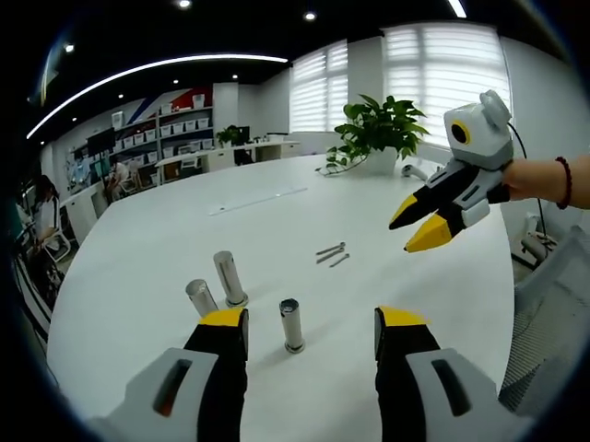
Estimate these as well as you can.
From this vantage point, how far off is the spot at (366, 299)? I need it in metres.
Estimated at 0.20 m.
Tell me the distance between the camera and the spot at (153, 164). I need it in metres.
About 3.68 m.
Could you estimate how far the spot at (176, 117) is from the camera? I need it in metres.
The depth is 3.64 m.
